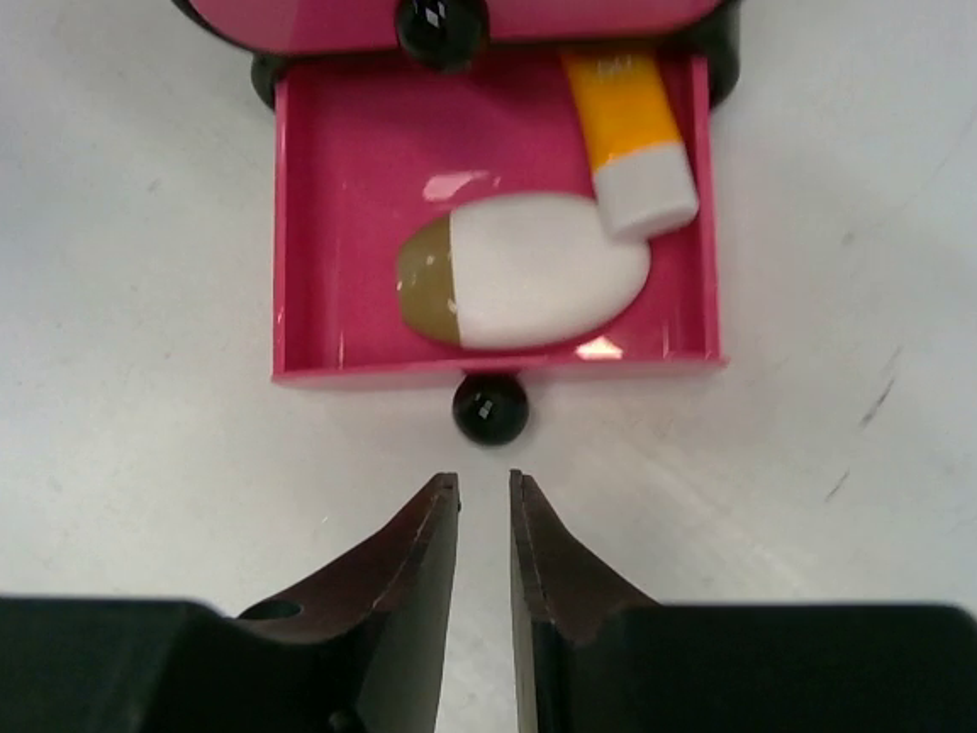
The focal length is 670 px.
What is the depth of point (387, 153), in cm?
29.3
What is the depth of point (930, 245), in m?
0.258
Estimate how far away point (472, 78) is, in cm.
28.5
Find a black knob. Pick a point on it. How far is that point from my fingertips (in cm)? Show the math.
Where the fingertips would meet: pixel (482, 491), depth: about 14.9 cm
Black knob: pixel (440, 33), depth: about 20.3 cm
Ahead = object depth - fingertip depth = 20.3 - 14.9 = 5.4 cm
Right of the fingertips: about -1.6 cm
Down from the fingertips: about -13.5 cm
Total distance = sqrt(ahead^2 + right^2 + down^2) = sqrt(5.4^2 + (-1.6)^2 + (-13.5)^2) = 14.6 cm
